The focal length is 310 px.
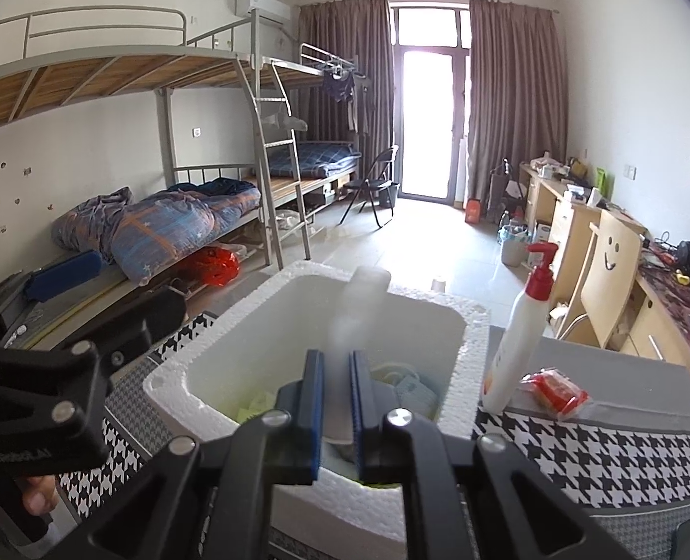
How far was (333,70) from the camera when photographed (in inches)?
92.92

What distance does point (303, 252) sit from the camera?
2.377 m

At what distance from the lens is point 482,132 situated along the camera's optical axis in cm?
293.3

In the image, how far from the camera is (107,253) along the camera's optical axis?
3.939 ft

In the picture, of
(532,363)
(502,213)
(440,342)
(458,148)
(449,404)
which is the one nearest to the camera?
(449,404)

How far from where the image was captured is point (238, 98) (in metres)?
2.653

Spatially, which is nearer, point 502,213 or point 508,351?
point 508,351

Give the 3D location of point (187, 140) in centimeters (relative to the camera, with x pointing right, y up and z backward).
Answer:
(-137.8, 123.8, -224.1)

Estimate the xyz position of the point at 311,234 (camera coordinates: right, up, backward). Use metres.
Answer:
(-0.299, 0.408, -2.725)

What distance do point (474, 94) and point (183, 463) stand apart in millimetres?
3771

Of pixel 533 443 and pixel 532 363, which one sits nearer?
pixel 533 443

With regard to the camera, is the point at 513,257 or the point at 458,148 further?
the point at 458,148

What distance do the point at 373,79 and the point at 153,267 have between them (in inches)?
127.68

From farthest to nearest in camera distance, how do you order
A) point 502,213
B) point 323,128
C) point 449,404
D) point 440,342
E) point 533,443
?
point 323,128 > point 502,213 > point 533,443 > point 440,342 > point 449,404

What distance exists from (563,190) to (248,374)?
222.7 cm

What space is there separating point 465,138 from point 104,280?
12.034 ft

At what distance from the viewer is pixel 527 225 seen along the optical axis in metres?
2.336

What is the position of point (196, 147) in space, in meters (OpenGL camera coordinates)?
(-1.345, 1.213, -2.363)

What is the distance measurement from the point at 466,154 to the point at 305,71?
2.104 meters

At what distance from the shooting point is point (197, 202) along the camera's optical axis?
1.356 metres

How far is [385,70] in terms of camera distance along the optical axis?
116.82 inches

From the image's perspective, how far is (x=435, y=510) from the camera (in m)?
0.045

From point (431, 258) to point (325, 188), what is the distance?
1384 millimetres
